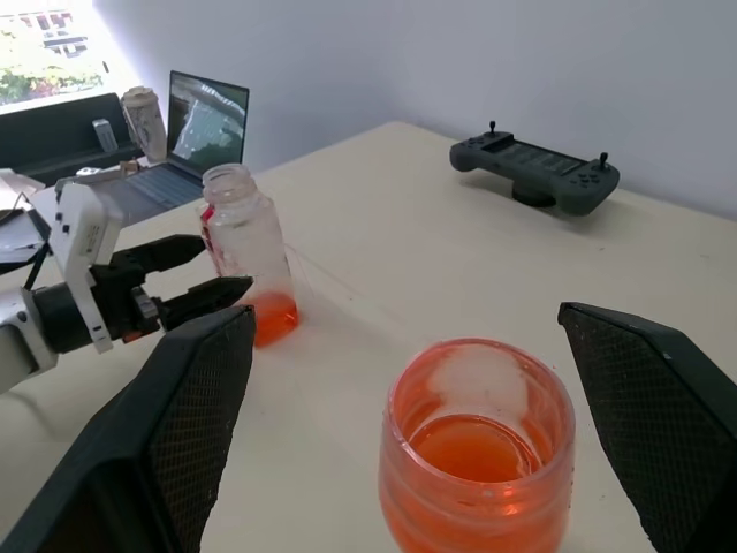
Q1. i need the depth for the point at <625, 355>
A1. 7.9 cm

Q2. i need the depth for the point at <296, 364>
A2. 39.0 cm

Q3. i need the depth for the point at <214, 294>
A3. 35.8 cm

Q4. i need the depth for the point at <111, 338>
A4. 32.0 cm

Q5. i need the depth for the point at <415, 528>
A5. 15.3 cm

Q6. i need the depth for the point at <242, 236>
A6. 34.0 cm

